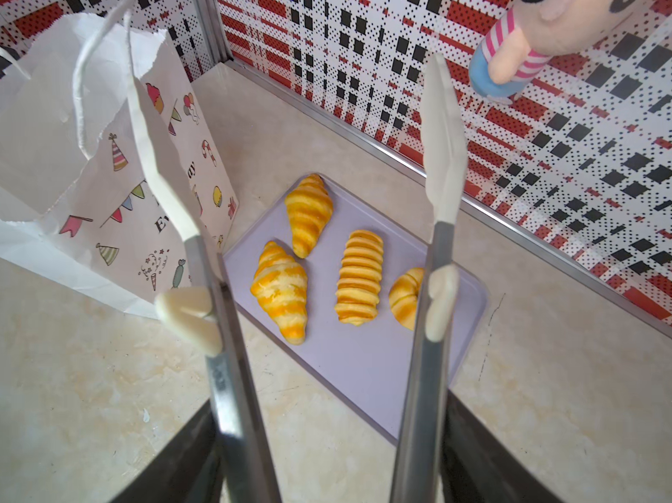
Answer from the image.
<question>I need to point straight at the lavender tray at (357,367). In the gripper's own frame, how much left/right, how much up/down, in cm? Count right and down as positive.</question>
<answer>(4.1, 23.8)</answer>
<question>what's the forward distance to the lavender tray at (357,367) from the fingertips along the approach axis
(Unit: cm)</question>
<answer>23.9</answer>
